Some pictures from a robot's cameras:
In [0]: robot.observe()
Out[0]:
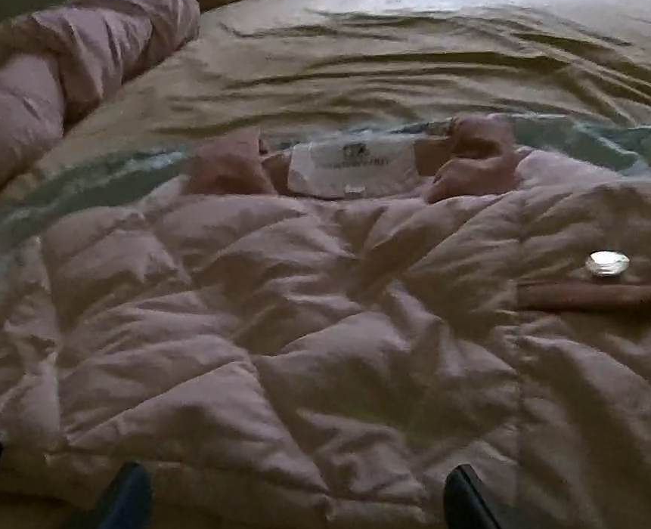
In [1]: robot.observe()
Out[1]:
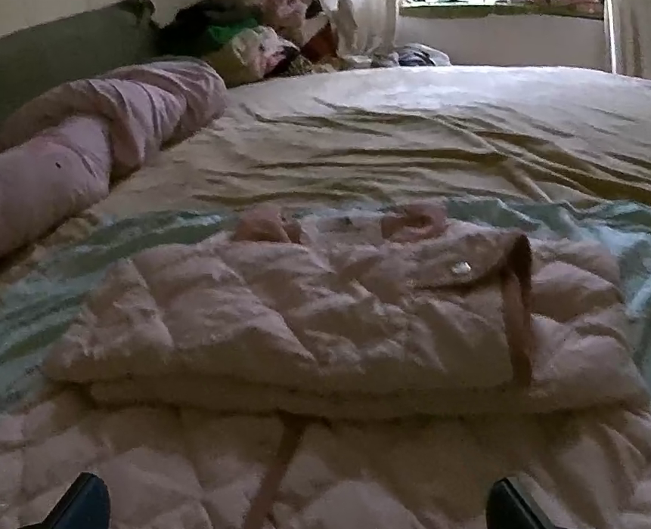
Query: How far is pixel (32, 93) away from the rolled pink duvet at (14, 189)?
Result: 91.4 cm
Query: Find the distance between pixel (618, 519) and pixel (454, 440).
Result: 11.4 cm
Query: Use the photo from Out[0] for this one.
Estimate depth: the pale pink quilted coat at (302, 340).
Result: 16.3 cm
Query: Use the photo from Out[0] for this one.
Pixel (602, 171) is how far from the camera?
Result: 27.2 cm
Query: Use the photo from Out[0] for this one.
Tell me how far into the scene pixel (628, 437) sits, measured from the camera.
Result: 10.1 cm
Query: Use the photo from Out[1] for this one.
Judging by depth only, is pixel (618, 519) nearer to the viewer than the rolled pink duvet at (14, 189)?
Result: Yes
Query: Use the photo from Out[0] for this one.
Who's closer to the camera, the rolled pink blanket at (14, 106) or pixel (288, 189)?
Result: Pixel (288, 189)
